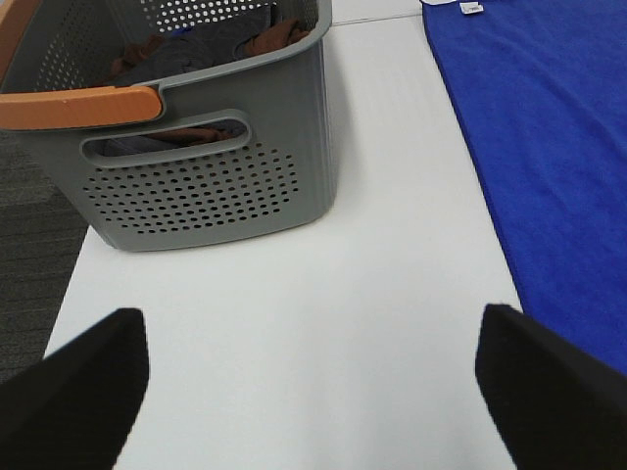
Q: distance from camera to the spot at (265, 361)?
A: About 377 mm
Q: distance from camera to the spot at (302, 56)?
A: About 318 mm
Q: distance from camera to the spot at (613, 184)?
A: About 447 mm
